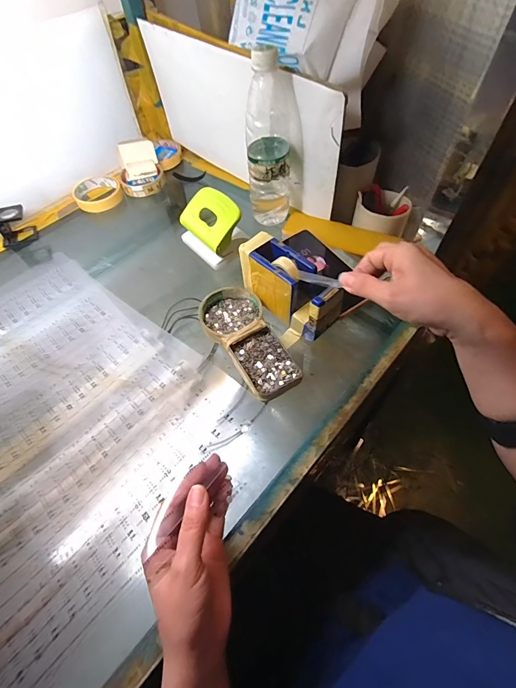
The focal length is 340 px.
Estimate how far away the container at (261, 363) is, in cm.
40.9
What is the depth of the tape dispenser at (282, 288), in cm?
42.7
